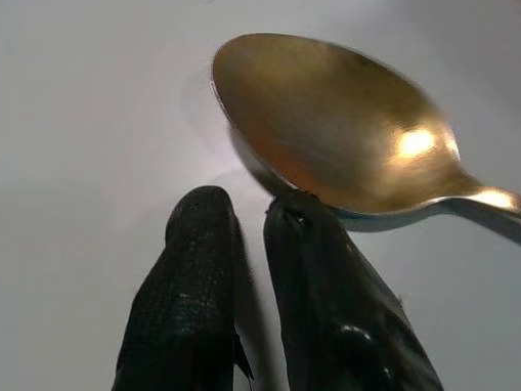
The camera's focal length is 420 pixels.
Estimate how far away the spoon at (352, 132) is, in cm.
10.5
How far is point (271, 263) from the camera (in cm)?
8.1
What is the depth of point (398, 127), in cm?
11.0
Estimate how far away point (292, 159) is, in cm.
10.9
